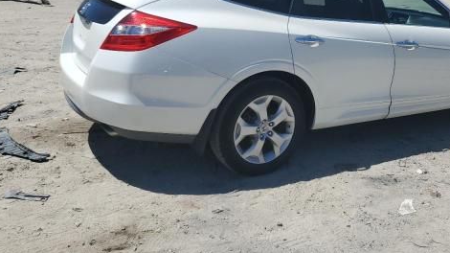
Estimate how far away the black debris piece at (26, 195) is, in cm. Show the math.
Edge pixels: (4, 194), (49, 197)
Real size ≈ 29.6 cm
Apparent size = √((49 - 4)² + (197 - 194)²) = 45 px
Focal length ≈ 500 px
Depth = focal length · real size / apparent size = 500 · 29.6 / 45 = 328.9 cm
